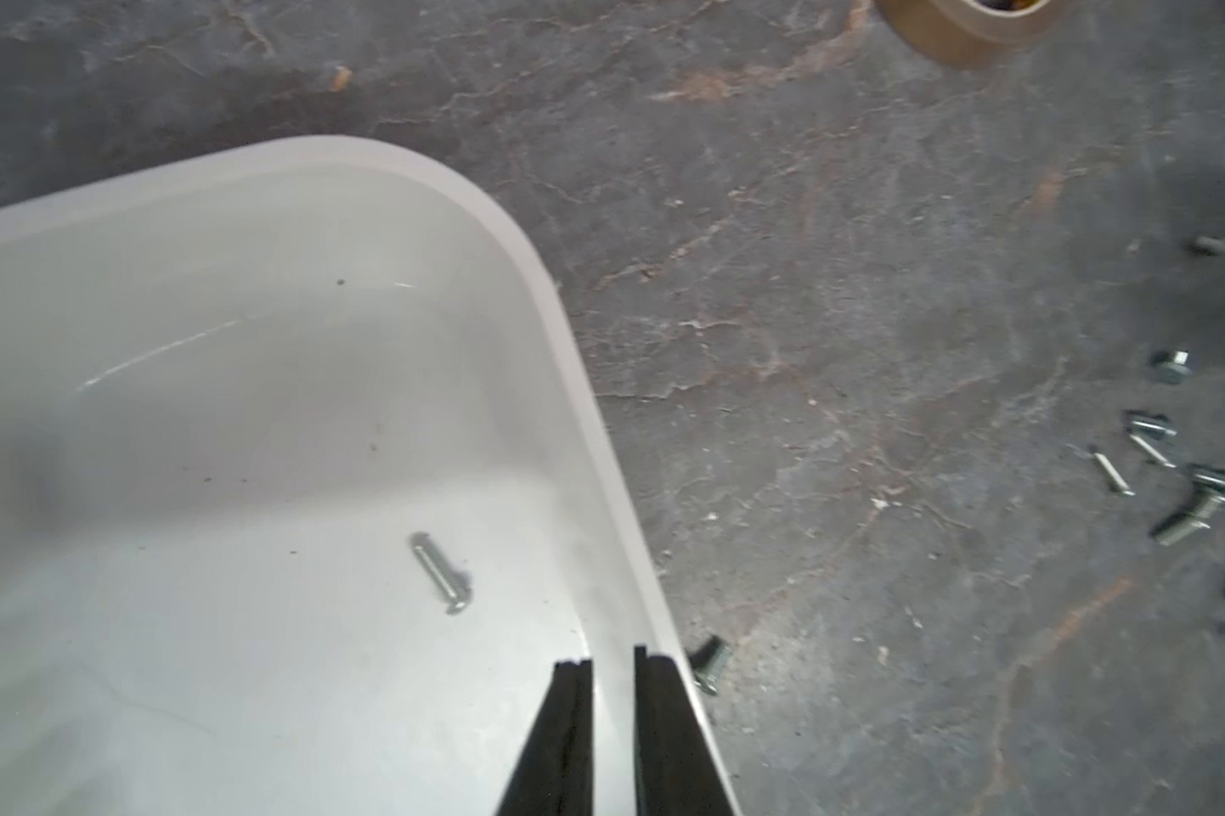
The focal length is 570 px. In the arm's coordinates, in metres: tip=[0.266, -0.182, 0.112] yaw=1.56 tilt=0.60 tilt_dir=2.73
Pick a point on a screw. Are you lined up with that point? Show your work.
Screw: at (453, 585)
Spot straight below the gripper: (530, 561)
Offset right in the image ≈ -0.024 m
Offset up in the image ≈ -0.005 m
Image right, in the arm's axes = (cos(yaw), sin(yaw)) = (cos(1.56), sin(1.56)) = (0.011, 1.000)
Image up, in the arm's axes = (-sin(yaw), cos(yaw)) = (-1.000, 0.011)
Move = offset right × image right + offset up × image up = -0.024 × (0.011, 1.000) + (-0.005) × (-1.000, 0.011) = (0.005, -0.024) m
Target = tip + move = (0.266, -0.182) + (0.005, -0.024) = (0.271, -0.206) m
Length of the move = √(0.005² + (-0.024)²) = 0.025 m
Lined up (within 0.02 m)? 0.025 ≥ 0.02, so no
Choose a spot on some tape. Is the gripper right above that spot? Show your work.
Tape: at (956, 30)
Spot straight below the gripper: (530, 561)
Offset right in the image ≈ 0.164 m
Offset up in the image ≈ 0.186 m
Image right, in the arm's axes = (cos(yaw), sin(yaw)) = (cos(1.56), sin(1.56)) = (0.011, 1.000)
Image up, in the arm's axes = (-sin(yaw), cos(yaw)) = (-1.000, 0.011)
Move = offset right × image right + offset up × image up = 0.164 × (0.011, 1.000) + 0.186 × (-1.000, 0.011) = (-0.184, 0.166) m
Target = tip + move = (0.266, -0.182) + (-0.184, 0.166) = (0.082, -0.016) m
Length of the move = √((-0.184)² + 0.166²) = 0.248 m
Lined up (within 0.02 m)? 0.248 ≥ 0.02, so no
